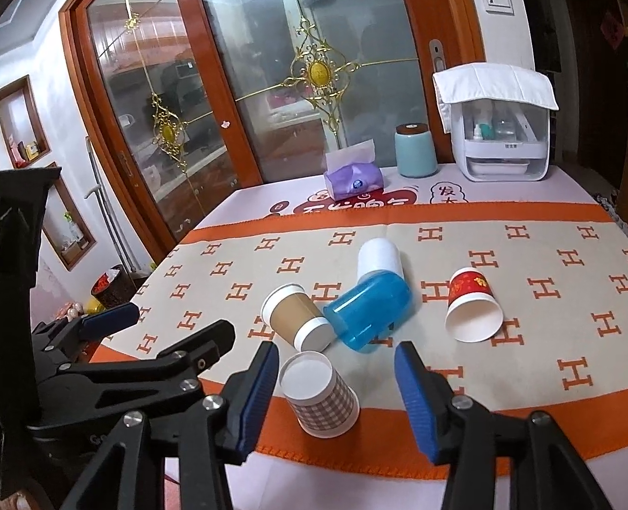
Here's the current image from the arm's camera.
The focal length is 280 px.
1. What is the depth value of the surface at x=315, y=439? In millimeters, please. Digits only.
263
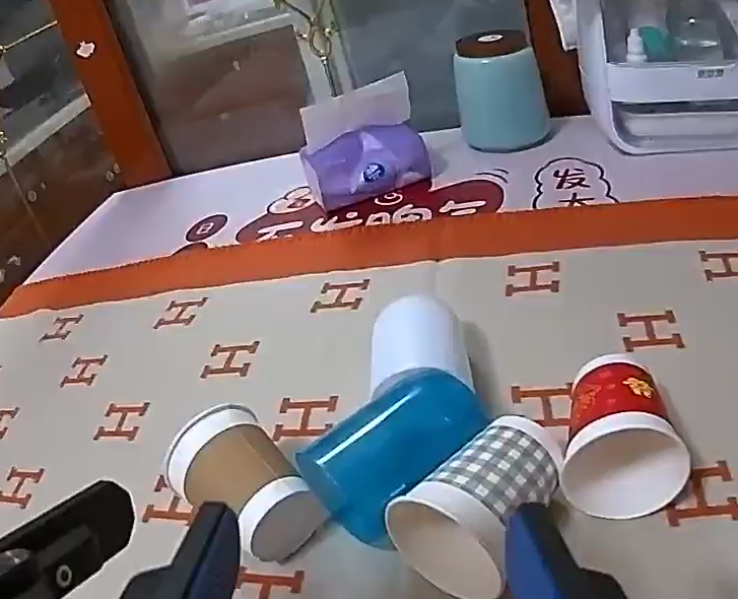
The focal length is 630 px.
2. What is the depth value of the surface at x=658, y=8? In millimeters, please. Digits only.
577
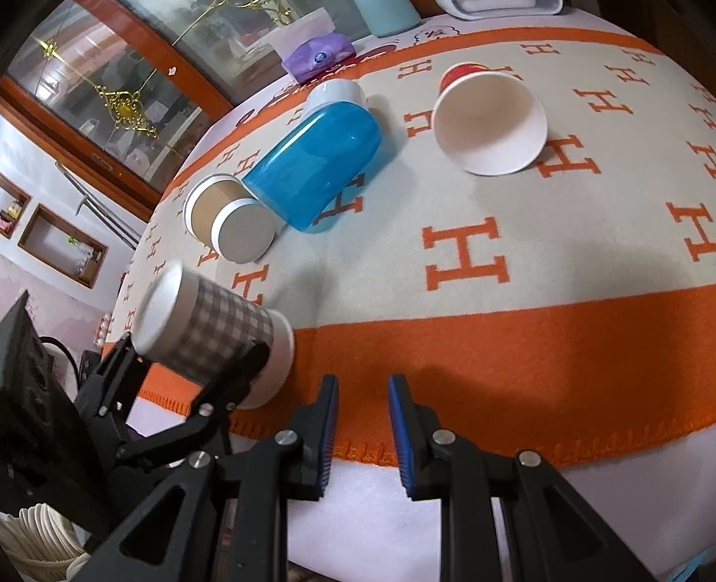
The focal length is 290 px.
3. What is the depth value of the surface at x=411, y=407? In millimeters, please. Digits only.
92
